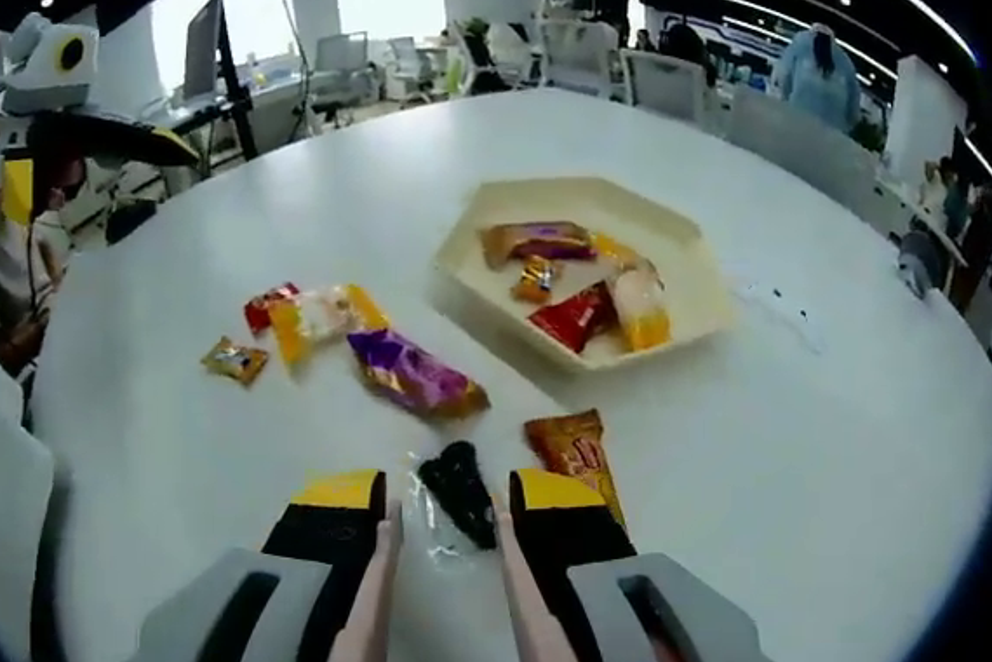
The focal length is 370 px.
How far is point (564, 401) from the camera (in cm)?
17.9
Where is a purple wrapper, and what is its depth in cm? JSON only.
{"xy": [399, 366], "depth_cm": 17.5}
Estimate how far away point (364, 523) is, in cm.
6.9
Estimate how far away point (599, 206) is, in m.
0.303
